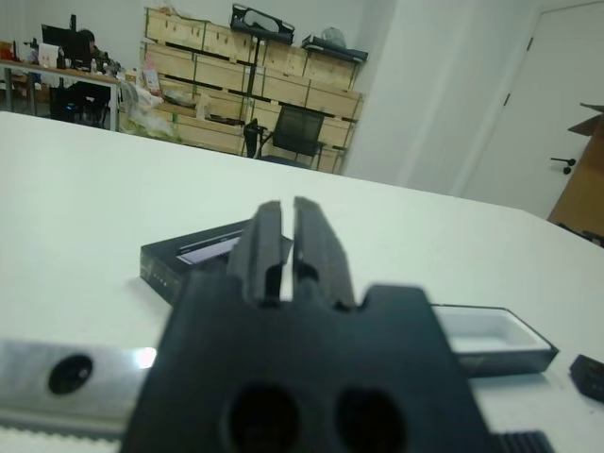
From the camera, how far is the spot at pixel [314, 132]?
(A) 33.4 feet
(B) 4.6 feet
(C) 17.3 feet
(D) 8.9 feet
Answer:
(D)
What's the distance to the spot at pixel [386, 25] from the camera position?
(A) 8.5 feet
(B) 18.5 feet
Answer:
(A)
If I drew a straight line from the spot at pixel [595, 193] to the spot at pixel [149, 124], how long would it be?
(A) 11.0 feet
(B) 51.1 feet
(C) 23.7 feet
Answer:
(A)
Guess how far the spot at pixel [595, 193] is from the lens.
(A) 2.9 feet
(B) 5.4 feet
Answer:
(B)
